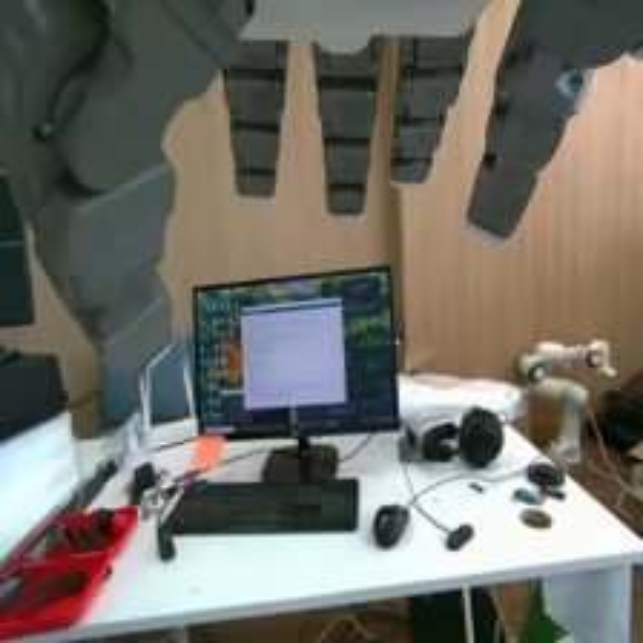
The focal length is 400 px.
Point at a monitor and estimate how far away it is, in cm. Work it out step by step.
Pixel: (314, 357)
Edge pixels: (195, 381), (393, 369)
Span in pixels = sqrt((393 - 195)**2 + (381 - 369)**2) = 198 px
Physical span ~ 54.3 cm
Distance from the camera = focal length * physical span / span in pixels = 400 * 54.3 / 198 = 109.7 cm
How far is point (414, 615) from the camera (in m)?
1.08
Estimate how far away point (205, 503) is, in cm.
95.5
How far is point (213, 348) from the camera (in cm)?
109.2
